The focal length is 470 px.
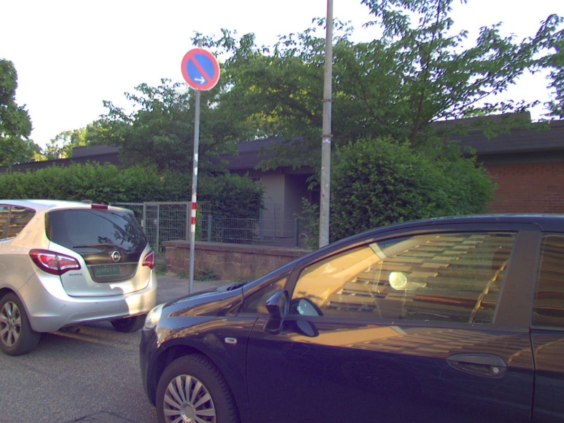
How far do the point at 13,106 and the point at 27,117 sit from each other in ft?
4.16

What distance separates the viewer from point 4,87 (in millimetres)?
21371

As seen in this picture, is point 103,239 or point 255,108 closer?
point 103,239

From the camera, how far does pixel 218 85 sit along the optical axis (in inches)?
254

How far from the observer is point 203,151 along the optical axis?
15821 mm

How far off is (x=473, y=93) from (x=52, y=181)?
11.0m

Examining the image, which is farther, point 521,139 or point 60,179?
point 521,139

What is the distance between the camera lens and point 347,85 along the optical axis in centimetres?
923

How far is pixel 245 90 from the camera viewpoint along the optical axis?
12548mm

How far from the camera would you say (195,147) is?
1632 centimetres

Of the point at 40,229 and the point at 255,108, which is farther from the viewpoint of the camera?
the point at 255,108

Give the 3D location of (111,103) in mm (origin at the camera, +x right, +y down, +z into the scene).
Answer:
(-5884, -3641, 15509)

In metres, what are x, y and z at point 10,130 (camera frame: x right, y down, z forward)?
(-15.90, -4.57, 25.48)

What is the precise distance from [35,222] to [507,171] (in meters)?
15.2

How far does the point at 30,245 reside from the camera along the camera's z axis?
14.4 ft

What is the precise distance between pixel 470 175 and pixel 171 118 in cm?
972

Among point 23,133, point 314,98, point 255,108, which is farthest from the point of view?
point 23,133

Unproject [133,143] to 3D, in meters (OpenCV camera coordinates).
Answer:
(-4.80, -2.12, 14.68)

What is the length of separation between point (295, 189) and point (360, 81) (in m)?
12.2

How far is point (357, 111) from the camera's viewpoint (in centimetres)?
1107

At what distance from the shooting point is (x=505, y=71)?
997 cm

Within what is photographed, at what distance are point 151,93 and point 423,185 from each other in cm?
1065

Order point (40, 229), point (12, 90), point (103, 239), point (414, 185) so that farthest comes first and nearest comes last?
point (12, 90) > point (414, 185) > point (103, 239) > point (40, 229)
